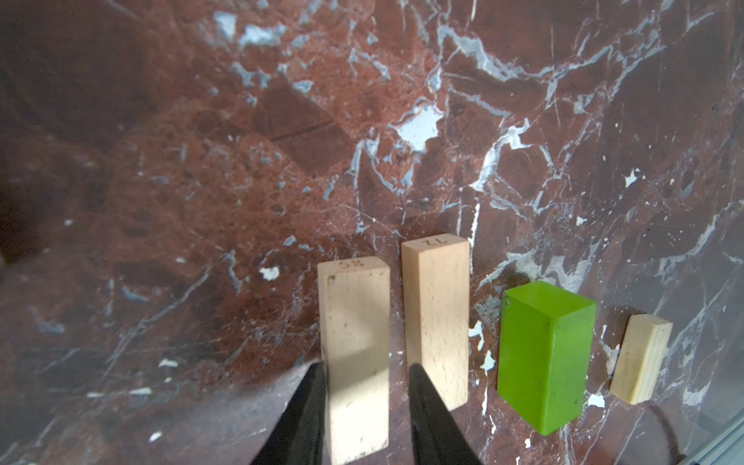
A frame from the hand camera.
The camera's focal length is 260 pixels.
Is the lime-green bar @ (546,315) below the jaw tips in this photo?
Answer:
no
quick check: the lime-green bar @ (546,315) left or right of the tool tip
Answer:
right
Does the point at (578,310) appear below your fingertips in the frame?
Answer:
no
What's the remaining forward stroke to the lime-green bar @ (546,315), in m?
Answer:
0.027 m
